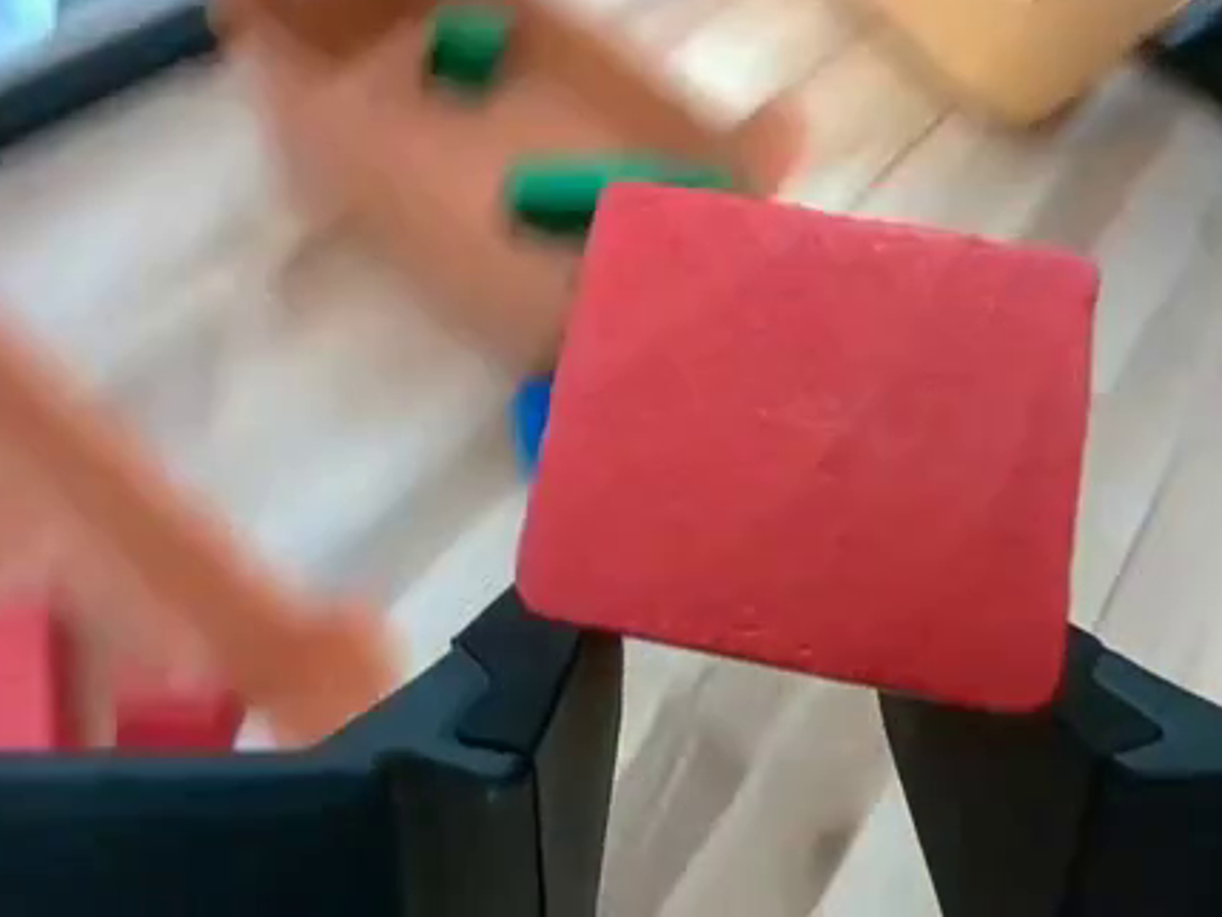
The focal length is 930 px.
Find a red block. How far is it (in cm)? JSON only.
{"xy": [807, 434], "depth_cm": 6.9}
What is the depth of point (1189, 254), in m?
0.537
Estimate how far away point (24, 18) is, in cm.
36.9
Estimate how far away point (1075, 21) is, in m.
0.461
